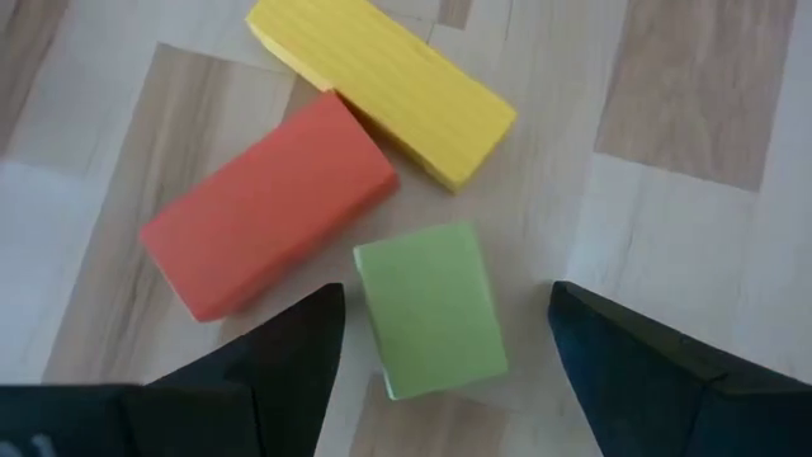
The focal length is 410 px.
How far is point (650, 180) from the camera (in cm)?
11.3
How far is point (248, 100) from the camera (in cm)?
11.9
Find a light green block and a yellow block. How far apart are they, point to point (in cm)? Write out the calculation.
Light green block: pixel (432, 309), depth ≈ 9.4 cm
Yellow block: pixel (381, 83), depth ≈ 10.4 cm
Difference across the image ≈ 5.6 cm
Depth difference = 10.4 − 9.4 = 1.0 cm
Straight-line distance = √(difference across the image² + depth difference²) = √(5.6² + 1.0²) = 5.7 cm
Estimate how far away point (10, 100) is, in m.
0.121
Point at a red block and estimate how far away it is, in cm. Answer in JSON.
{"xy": [267, 202], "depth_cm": 10.0}
